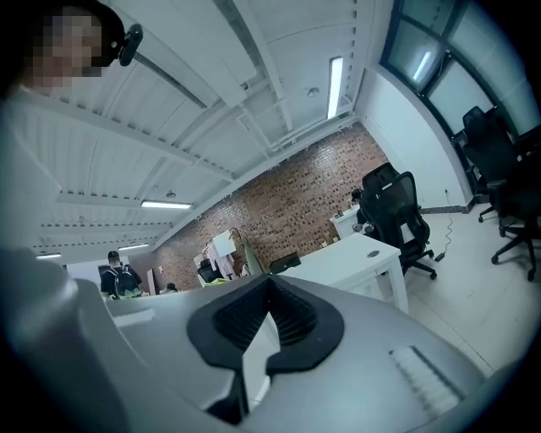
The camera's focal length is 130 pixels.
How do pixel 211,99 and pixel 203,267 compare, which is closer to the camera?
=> Between pixel 203,267 and pixel 211,99, the nearer to the camera turns out to be pixel 211,99.
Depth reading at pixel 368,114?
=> Looking through the camera, pixel 368,114 is about 1.84 m away.
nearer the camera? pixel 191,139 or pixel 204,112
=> Of pixel 191,139 and pixel 204,112, the shallower in depth is pixel 204,112.
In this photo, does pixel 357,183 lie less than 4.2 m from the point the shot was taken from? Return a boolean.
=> true
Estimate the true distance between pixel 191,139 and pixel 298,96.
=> The segment joining pixel 191,139 and pixel 298,96 has a length of 1.94 m.
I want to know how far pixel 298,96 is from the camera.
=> From the viewpoint of this photo, pixel 298,96 is 1.73 m away.
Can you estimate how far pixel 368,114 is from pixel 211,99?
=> The distance of pixel 211,99 from pixel 368,114 is about 2.88 m.
